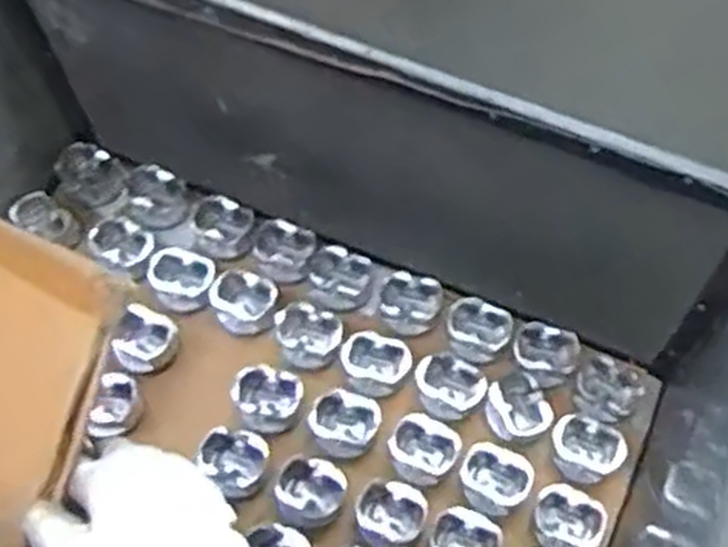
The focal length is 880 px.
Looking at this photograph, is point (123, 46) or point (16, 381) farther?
point (123, 46)

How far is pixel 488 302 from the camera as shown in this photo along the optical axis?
1.363 metres

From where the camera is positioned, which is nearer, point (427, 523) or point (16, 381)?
point (16, 381)

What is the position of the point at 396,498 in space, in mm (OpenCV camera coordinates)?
(45, 314, 1231)

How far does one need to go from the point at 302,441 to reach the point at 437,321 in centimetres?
27.3

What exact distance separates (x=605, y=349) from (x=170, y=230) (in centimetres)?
72.3

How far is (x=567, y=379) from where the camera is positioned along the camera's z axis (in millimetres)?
1312

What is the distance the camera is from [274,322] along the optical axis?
4.547 feet

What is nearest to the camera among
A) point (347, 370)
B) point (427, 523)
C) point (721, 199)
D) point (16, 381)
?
point (16, 381)

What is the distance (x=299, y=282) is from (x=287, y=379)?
0.174 m

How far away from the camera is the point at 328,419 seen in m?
1.295

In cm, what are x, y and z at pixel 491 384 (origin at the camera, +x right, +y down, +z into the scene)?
(19.2, 16.6, 131.5)

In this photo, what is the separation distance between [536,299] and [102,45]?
2.398 feet

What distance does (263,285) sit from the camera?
4.596 ft

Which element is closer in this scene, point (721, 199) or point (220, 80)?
point (721, 199)

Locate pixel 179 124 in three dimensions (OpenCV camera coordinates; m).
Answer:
(-0.284, -0.231, 1.397)

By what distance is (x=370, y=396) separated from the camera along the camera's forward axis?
132.9cm

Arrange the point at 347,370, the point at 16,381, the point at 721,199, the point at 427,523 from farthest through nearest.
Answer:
1. the point at 347,370
2. the point at 427,523
3. the point at 721,199
4. the point at 16,381

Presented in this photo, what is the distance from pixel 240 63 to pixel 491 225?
1.355 ft

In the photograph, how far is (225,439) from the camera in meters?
1.280

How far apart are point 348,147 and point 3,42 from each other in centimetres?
49.9

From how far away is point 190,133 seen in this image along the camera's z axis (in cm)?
140.8

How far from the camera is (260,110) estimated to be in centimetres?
127.2
